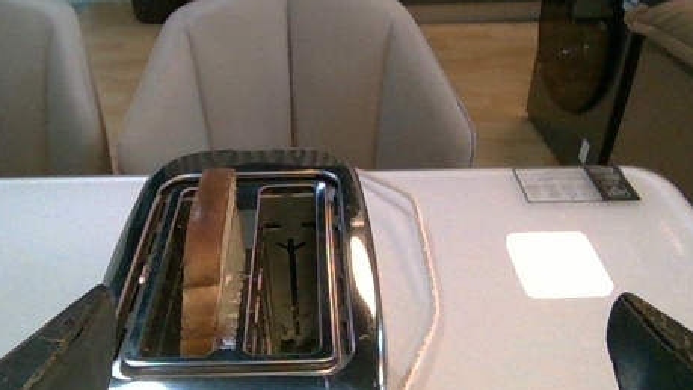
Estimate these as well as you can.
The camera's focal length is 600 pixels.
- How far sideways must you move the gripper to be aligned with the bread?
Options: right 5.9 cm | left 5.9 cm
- left 5.9 cm
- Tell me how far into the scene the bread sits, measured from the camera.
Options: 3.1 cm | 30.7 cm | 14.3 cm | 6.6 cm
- 30.7 cm
